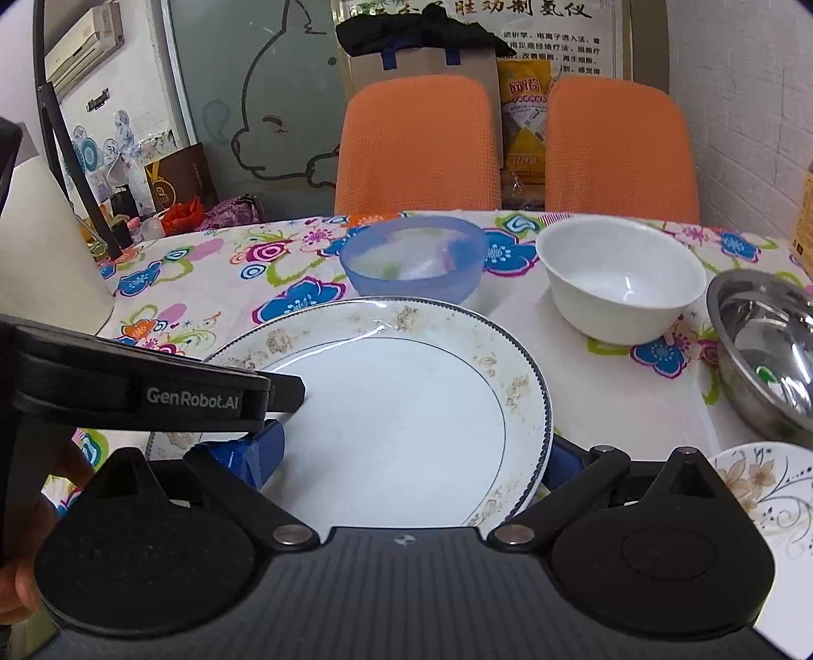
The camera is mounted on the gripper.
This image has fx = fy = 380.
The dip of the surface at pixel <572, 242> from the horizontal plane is 65°.
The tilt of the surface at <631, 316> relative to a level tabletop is 67°.
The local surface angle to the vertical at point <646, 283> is 24°.
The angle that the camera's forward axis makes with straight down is 51°.
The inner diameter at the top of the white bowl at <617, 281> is 105mm.
